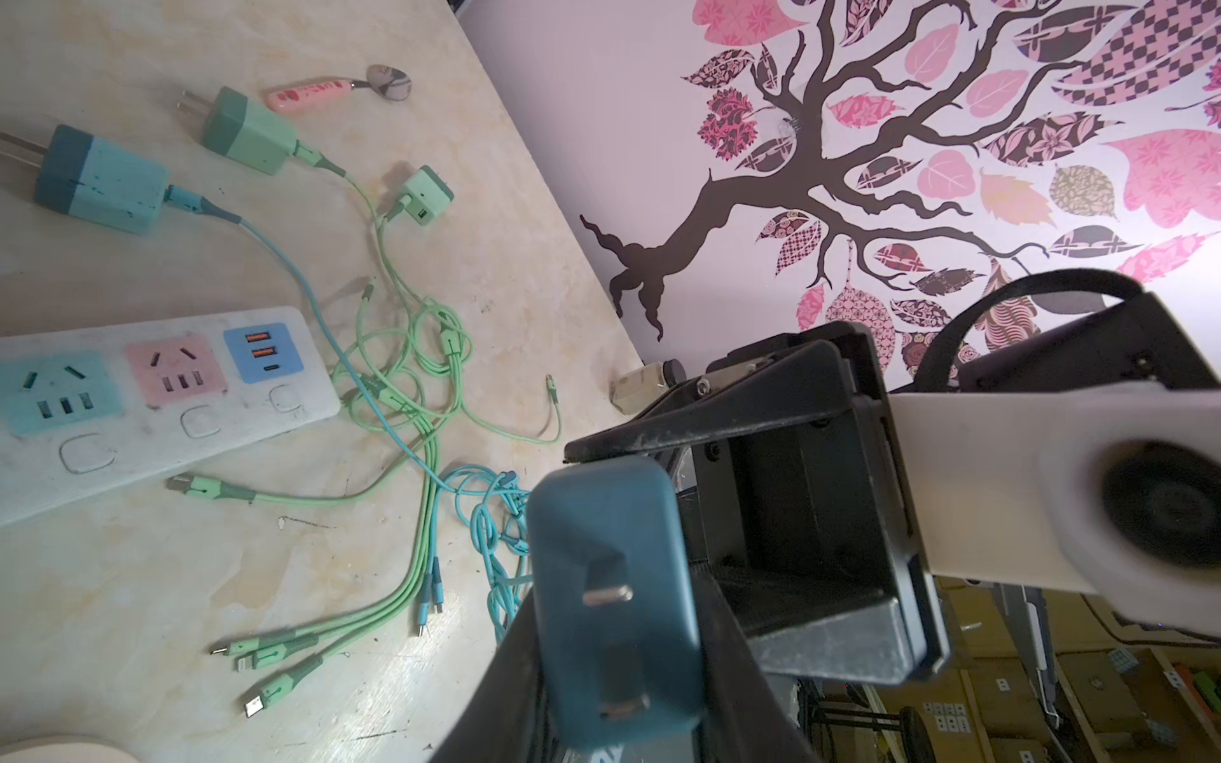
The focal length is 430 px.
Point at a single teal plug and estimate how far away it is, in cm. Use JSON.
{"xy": [610, 573], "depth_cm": 7.2}
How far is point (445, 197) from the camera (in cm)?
45.9
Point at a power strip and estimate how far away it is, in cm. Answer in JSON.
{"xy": [145, 462], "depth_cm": 21.6}
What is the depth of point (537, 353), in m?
0.535
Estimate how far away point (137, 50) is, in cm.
29.8
